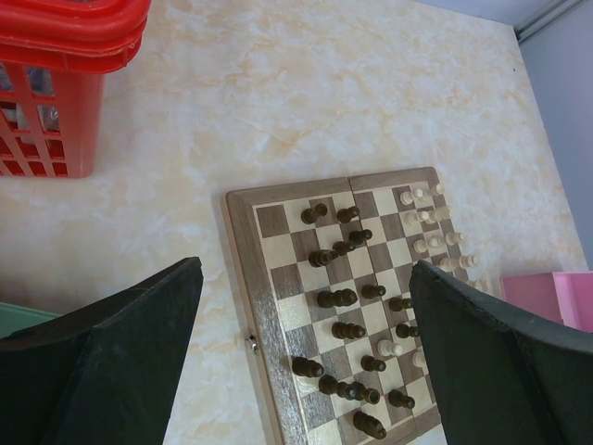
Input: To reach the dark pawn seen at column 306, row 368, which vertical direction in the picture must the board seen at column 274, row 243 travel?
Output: Down.
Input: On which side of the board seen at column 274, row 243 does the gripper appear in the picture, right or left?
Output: Right.
